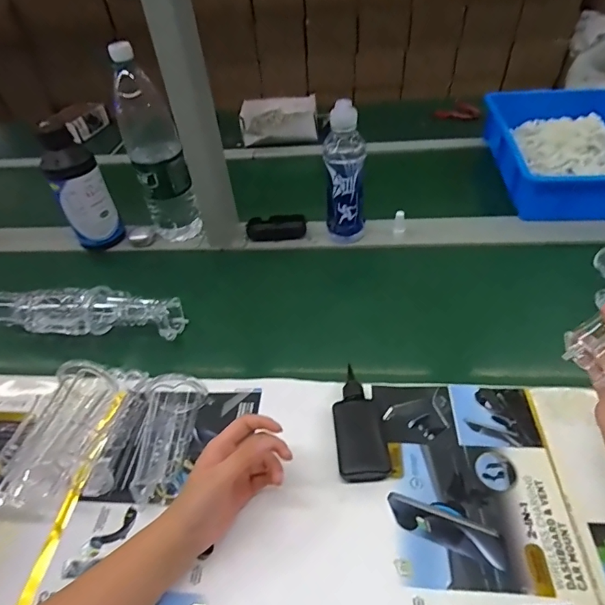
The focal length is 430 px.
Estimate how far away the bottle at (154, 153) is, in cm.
75.5
